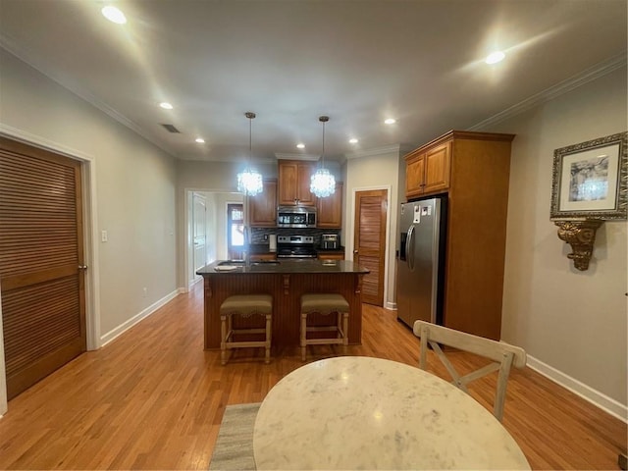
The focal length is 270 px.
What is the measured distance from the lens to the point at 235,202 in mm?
8305

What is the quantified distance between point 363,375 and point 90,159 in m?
3.19

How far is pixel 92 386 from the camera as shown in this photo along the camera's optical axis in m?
2.23

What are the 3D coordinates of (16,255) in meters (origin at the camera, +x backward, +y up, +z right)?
(-2.06, -0.15, -2.29)

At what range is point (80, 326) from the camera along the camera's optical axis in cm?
272

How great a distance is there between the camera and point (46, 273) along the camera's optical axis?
231cm

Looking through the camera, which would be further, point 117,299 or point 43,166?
point 117,299

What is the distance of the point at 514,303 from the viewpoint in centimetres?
279

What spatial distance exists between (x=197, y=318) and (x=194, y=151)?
111 inches

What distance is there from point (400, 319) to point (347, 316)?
1.21 m

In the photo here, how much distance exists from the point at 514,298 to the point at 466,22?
8.39 feet

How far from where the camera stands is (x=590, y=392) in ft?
6.97

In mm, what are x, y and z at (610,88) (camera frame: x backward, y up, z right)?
(-2018, 1103, 2232)

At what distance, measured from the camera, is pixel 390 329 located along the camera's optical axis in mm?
3549

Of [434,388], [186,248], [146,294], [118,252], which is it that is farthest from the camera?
[186,248]

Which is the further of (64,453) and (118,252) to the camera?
(118,252)

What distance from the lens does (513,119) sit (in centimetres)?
284

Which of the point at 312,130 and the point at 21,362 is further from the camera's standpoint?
the point at 312,130

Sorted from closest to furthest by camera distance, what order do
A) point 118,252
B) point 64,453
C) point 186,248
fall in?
point 64,453 < point 118,252 < point 186,248

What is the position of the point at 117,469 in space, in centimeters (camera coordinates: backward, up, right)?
(-149, -130, -110)

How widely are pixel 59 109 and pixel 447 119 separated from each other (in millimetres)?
3875

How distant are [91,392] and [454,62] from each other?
3830mm

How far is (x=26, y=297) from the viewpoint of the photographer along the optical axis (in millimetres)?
2158
